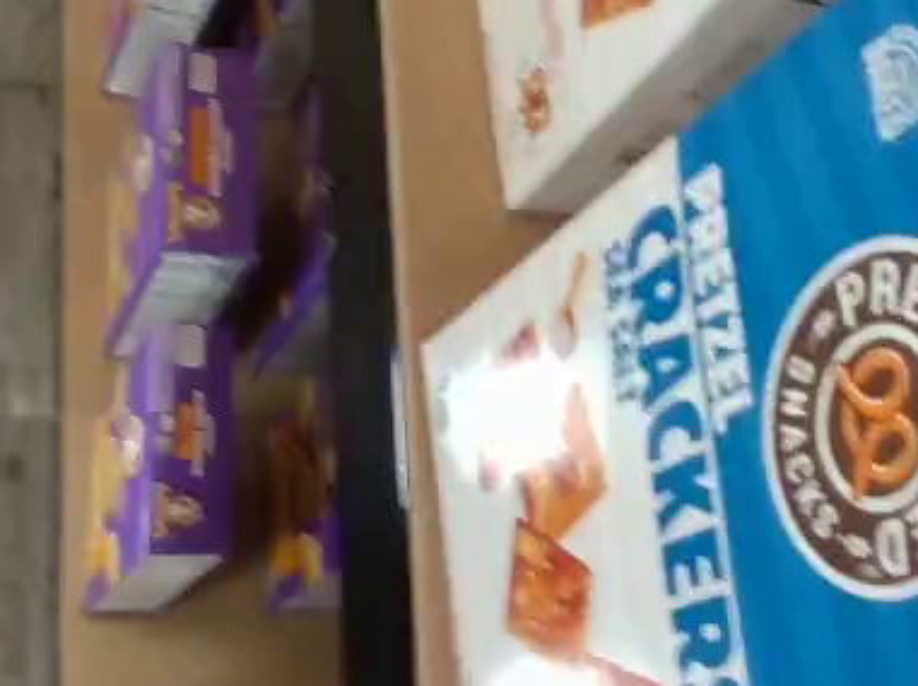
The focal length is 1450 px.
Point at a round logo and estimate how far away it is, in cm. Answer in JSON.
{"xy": [890, 371], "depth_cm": 22.7}
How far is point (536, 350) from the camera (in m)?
0.329
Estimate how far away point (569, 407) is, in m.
0.314
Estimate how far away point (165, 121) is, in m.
0.870
